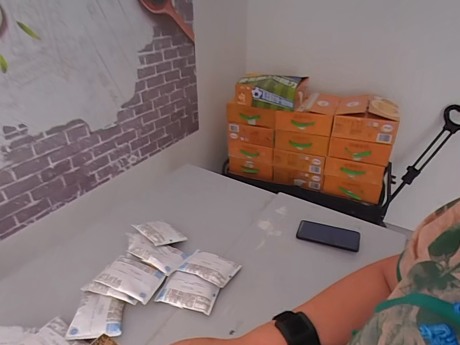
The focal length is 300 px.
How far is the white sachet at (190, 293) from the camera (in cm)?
67.3
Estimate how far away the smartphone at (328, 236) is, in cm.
83.3
